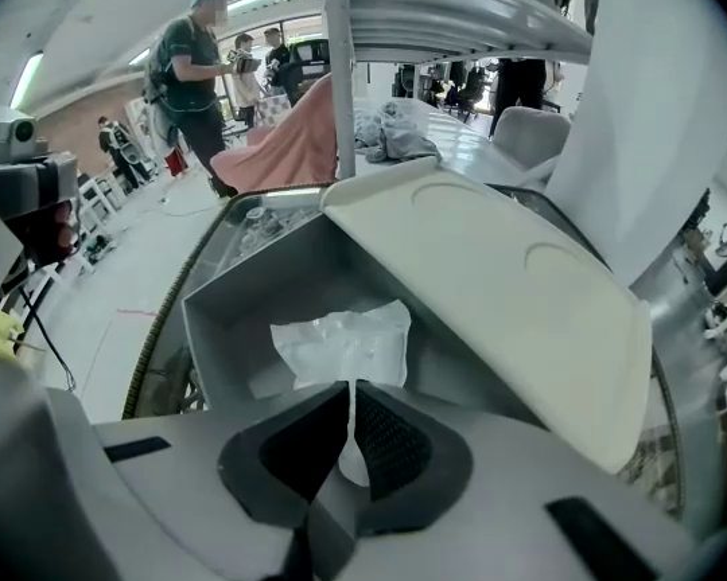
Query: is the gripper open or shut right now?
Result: The jaws are nearly closed, with a thin white piece visible between the tips.
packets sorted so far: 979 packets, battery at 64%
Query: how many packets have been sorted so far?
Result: 979 packets have been sorted so far.
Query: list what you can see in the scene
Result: A gripper, a grey box with a cream lid, a white plastic packet, a pink cloth, a grey bundle of fabric, a metal bunk or shelf frame, a chair and several people.
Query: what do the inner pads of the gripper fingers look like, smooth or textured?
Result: The black inner pads have a fine textured, grid-like surface.
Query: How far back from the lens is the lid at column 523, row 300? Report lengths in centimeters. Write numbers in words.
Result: Ten centimetres.
